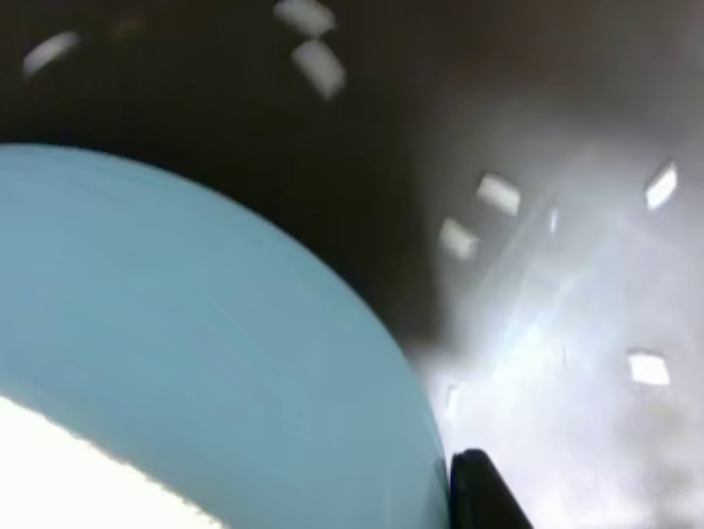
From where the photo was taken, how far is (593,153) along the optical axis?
3.52 inches

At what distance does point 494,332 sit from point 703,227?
0.124 feet

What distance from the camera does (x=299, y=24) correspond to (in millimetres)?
86

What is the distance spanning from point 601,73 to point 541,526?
94 millimetres

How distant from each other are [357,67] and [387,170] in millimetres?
16

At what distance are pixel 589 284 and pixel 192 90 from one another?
0.067 meters

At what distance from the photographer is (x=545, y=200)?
94 millimetres

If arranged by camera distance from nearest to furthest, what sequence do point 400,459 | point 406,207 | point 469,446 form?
point 400,459
point 406,207
point 469,446

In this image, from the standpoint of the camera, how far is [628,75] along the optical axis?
0.273ft

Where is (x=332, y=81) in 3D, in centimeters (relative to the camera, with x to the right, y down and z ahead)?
(-0.2, -2.5, 8.9)

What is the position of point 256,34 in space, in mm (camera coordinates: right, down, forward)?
(-13, -31, 87)

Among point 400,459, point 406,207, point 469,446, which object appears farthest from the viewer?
point 469,446

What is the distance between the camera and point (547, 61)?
0.084m

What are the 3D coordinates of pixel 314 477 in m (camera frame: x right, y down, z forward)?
(-0.003, 0.021, 0.064)

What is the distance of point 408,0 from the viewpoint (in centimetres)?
8.2

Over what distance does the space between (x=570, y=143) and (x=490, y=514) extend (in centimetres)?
5.2

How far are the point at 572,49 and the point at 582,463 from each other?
0.261 feet

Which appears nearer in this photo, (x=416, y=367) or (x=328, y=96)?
(x=328, y=96)

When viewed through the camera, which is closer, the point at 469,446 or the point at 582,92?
the point at 582,92

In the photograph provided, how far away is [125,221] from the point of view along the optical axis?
0.074 metres

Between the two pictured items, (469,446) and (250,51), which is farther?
(469,446)

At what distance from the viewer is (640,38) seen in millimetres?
81

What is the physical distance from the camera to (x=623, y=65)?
0.083 m
